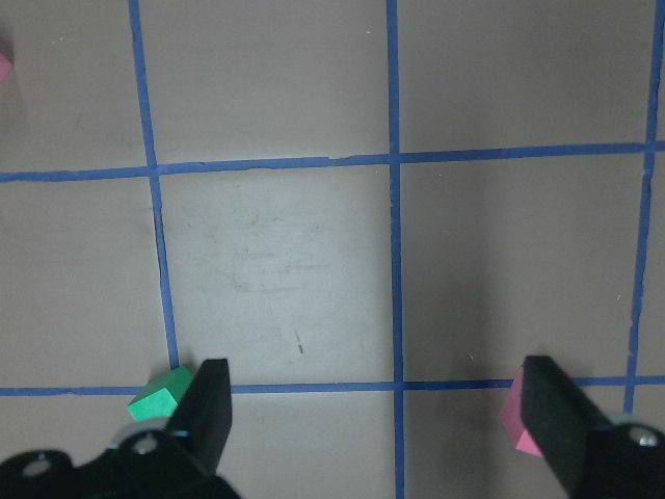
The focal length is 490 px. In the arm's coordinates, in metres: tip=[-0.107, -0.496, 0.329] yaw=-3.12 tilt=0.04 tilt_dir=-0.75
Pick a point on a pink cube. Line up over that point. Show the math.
Pink cube: pixel (511, 411)
Where the gripper would land: (369, 227)
Offset right in the picture ~ 0.144 m
Offset up in the picture ~ -0.187 m
Picture right, in the arm's axes = (cos(yaw), sin(yaw)) = (cos(-3.12), sin(-3.12)) = (-1.000, -0.022)
Picture up, in the arm's axes = (-sin(yaw), cos(yaw)) = (0.022, -1.000)
Move = offset right * picture right + offset up * picture up = 0.144 * (-1.000, -0.022) + (-0.187) * (0.022, -1.000) = (-0.148, 0.184) m
New position = tip + move = (-0.107, -0.496) + (-0.148, 0.184) = (-0.255, -0.312) m
Distance to move = sqrt((-0.148)**2 + 0.184**2) = 0.236 m
Lined up before the move (within 0.02 m)? 0.236 >= 0.02, so no
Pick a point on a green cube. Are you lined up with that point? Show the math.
Green cube: pixel (160, 397)
Where the gripper would land: (369, 227)
Offset right in the picture ~ -0.212 m
Offset up in the picture ~ -0.166 m
Picture right, in the arm's axes = (cos(yaw), sin(yaw)) = (cos(-3.12), sin(-3.12)) = (-1.000, -0.022)
Picture up, in the arm's axes = (-sin(yaw), cos(yaw)) = (0.022, -1.000)
Move = offset right * picture right + offset up * picture up = -0.212 * (-1.000, -0.022) + (-0.166) * (0.022, -1.000) = (0.208, 0.171) m
New position = tip + move = (-0.107, -0.496) + (0.208, 0.171) = (0.101, -0.325) m
Distance to move = sqrt(0.208**2 + 0.171**2) = 0.269 m
Lined up (within 0.02 m)? 0.269 >= 0.02, so no
